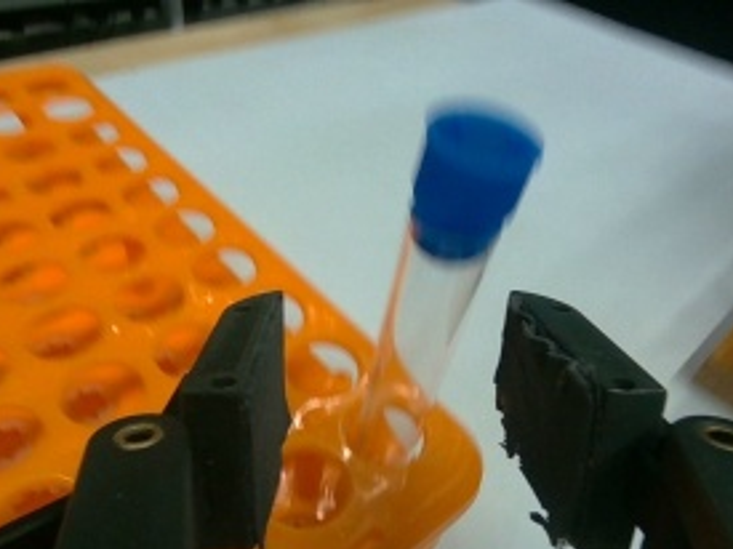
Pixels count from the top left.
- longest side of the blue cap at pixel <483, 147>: 2.2 centimeters
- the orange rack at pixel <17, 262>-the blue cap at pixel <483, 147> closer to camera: the blue cap
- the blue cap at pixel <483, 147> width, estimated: 1.4 centimeters
